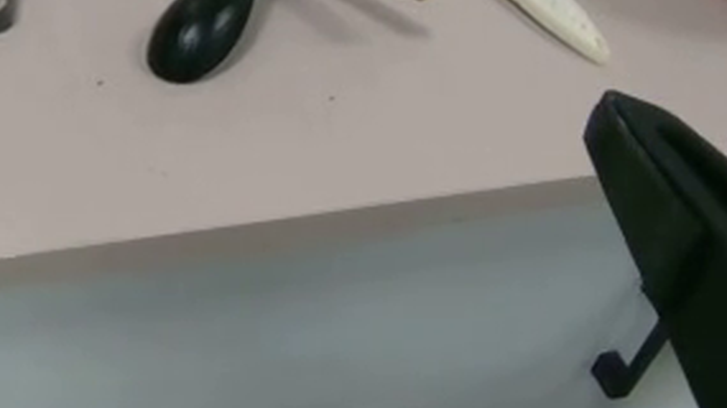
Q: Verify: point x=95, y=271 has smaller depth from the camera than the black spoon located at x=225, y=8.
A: yes
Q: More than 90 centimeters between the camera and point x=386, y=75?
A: no
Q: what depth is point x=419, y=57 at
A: 38.9 centimeters
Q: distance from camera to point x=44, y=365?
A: 34.6 centimeters
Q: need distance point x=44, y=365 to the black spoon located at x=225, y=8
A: 17.5 centimeters
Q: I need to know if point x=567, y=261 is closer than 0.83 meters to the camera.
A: yes
